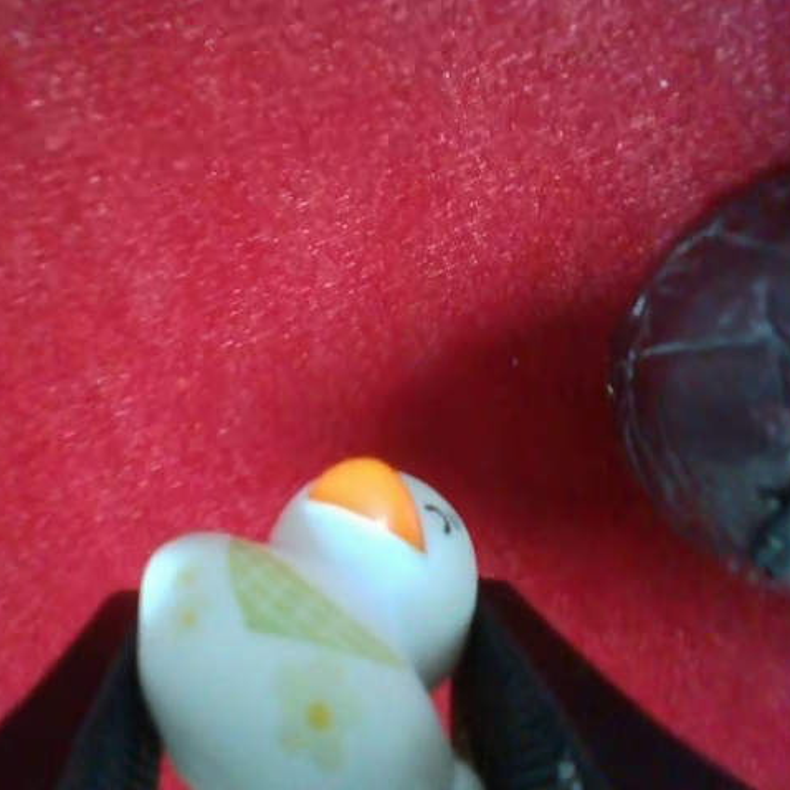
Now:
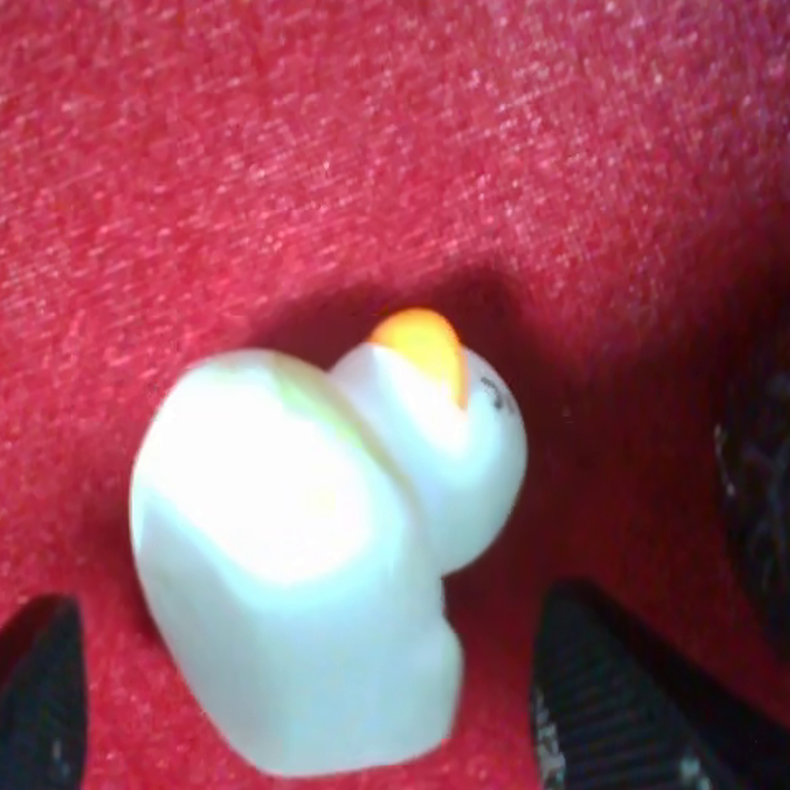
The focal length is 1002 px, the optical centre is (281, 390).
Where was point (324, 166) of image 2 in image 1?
[345, 197]
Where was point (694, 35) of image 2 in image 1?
[582, 104]
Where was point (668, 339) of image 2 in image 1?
[581, 307]
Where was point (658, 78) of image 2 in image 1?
[560, 133]
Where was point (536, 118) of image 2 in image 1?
[483, 162]
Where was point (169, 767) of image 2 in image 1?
hidden
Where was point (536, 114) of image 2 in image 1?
[482, 159]
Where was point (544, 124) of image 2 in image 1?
[488, 166]
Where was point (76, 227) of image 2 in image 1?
[181, 243]
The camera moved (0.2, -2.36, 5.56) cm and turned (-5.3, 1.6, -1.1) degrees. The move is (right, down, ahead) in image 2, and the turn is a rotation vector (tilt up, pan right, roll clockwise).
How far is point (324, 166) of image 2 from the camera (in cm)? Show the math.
In image 1: (345, 197)
Lens distortion: small
Without the rotation = (345, 197) rotated by (5.3, -1.6, 1.1) degrees = (323, 100)
Parallax in y = 100 - 166 = -66 px
Pixels from centre = 100 - 390 = -290 px
Depth = (focal length * move down - pixels from centre * move ahead) / parallax = (1002 * (-2.36) - (-290) * 5.56) / (-66) = (-2364.72 - (-1612.4)) / (-66) = -752.32 / (-66) = 11.4 cm
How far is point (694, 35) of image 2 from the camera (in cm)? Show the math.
In image 1: (582, 104)
Lens distortion: small
Without the rotation = (582, 104) rotated by (5.3, -1.6, 1.1) degrees = (567, 9)
Parallax in x = 567 - 694 = -127 px
Pixels from centre = 567 - 281 = 286 px
Depth = (focal length * move right - pixels from centre * move ahead) / parallax = (1002 * 0.2 - 286 * 5.56) / (-127) = (200.4 - 1590.16) / (-127) = -1389.76 / (-127) = 10.9 cm
